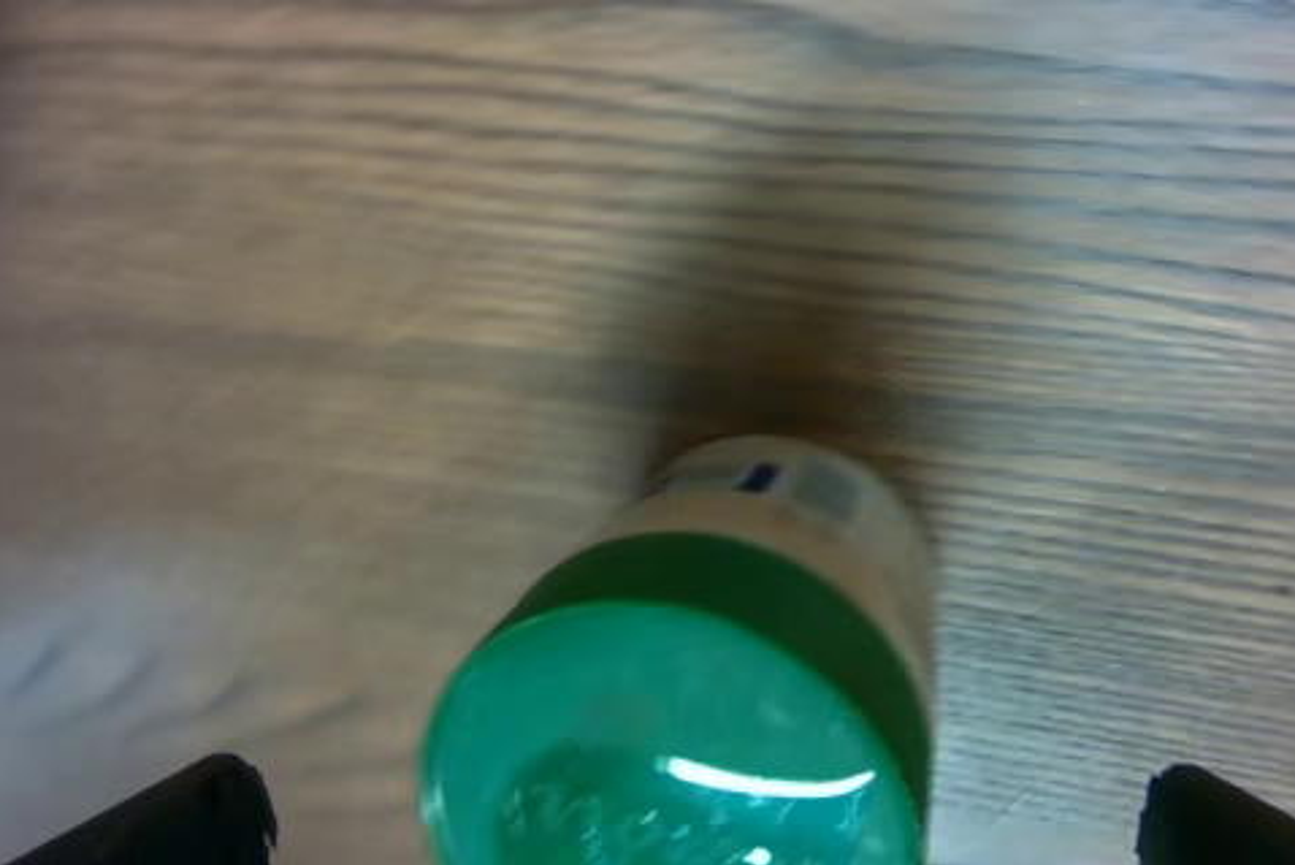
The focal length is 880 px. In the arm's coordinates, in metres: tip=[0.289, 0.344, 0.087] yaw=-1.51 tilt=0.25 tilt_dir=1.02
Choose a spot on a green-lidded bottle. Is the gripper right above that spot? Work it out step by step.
Green-lidded bottle: pixel (673, 776)
Spot straight below the gripper: (732, 776)
Offset right in the picture ≈ -0.007 m
Offset up in the picture ≈ -0.002 m
Picture right, in the arm's axes = (cos(yaw), sin(yaw)) = (cos(-1.51), sin(-1.51)) = (0.061, -0.998)
Picture up, in the arm's axes = (-sin(yaw), cos(yaw)) = (0.998, 0.061)
Move = offset right × picture right + offset up × picture up = -0.007 × (0.061, -0.998) + (-0.002) × (0.998, 0.061) = (-0.002, 0.007) m
New position = tip + move = (0.289, 0.344) + (-0.002, 0.007) = (0.287, 0.351) m
Length of the move = √((-0.002)² + 0.007²) = 0.007 m
Lined up (within 0.02 m)? 0.007 < 0.02, so yes
